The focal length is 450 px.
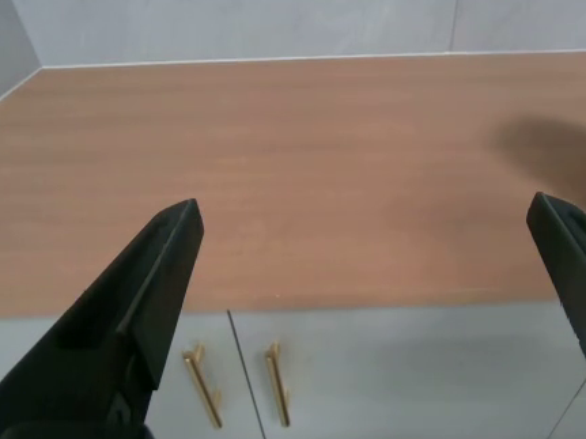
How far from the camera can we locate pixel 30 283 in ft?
1.392

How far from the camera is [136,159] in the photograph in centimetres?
59.5

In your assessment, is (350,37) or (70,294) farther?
(350,37)

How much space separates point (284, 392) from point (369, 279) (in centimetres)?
20.5

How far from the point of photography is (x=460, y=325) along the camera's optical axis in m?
0.423

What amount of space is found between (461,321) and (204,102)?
20.59 inches

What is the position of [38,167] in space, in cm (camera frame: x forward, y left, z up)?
(59.3, 32.0, 6.5)

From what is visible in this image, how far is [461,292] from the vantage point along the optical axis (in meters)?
0.376

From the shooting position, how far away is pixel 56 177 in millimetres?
572

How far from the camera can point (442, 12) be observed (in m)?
0.817

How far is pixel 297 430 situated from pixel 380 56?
2.273ft

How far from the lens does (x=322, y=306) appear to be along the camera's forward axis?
388 millimetres

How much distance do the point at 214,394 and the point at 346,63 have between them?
635mm

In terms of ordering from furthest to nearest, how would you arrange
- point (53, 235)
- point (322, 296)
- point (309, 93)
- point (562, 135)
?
1. point (309, 93)
2. point (562, 135)
3. point (53, 235)
4. point (322, 296)

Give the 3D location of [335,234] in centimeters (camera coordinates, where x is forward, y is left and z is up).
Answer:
(44.6, -4.4, -1.5)

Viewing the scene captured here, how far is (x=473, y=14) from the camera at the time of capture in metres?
0.815

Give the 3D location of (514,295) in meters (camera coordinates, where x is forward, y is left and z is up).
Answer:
(0.375, -0.197, -0.068)

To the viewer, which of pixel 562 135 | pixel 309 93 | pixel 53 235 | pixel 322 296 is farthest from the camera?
pixel 309 93

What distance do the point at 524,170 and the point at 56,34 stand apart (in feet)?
2.774

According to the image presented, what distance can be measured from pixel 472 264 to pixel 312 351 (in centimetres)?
18.5

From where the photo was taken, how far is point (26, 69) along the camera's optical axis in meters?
0.864

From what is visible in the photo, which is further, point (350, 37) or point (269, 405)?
point (350, 37)

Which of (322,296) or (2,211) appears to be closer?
(322,296)
